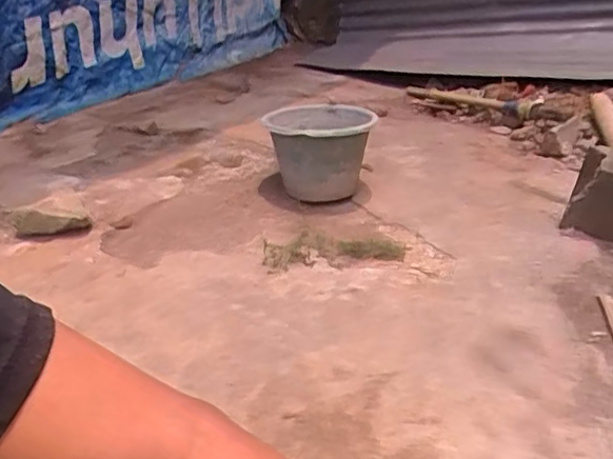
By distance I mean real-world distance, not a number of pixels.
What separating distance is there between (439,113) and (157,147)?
908 millimetres

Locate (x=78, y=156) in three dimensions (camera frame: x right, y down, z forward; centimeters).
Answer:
(-59.1, -19.0, 153.0)

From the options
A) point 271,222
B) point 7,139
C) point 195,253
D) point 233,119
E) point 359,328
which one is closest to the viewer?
point 359,328

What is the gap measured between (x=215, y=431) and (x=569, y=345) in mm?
896

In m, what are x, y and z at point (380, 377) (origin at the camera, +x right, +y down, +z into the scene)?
(0.118, 0.235, 0.938)

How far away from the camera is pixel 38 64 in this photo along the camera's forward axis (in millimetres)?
1651

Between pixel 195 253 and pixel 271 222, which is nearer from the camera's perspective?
pixel 195 253

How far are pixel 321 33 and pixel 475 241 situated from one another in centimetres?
158.5

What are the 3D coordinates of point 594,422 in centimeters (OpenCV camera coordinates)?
(42.7, 28.6, 87.5)

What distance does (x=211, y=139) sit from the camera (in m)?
1.659

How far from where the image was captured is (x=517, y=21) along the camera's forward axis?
208.7cm

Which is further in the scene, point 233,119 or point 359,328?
point 233,119

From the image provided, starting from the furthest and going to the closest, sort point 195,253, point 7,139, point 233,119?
1. point 233,119
2. point 7,139
3. point 195,253

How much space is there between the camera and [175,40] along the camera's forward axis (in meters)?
2.068

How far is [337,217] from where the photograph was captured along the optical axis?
137.6 centimetres

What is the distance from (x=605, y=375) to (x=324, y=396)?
1.523 ft

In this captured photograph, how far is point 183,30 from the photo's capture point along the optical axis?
83.16 inches

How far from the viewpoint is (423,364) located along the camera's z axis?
0.963 metres

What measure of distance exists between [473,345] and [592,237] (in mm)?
526

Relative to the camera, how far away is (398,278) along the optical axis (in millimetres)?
1160

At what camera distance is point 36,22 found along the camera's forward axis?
1.608m

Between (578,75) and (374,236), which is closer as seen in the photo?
(374,236)

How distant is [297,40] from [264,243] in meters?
1.526
